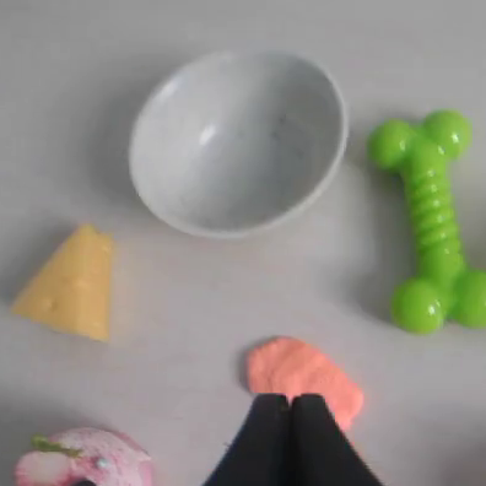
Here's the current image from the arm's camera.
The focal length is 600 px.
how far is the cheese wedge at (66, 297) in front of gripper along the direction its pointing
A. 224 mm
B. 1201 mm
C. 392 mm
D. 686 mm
A

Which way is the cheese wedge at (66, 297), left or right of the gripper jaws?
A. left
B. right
A

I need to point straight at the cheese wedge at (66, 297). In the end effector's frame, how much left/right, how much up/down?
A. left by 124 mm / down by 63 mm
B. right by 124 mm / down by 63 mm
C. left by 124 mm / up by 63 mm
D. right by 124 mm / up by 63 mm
A

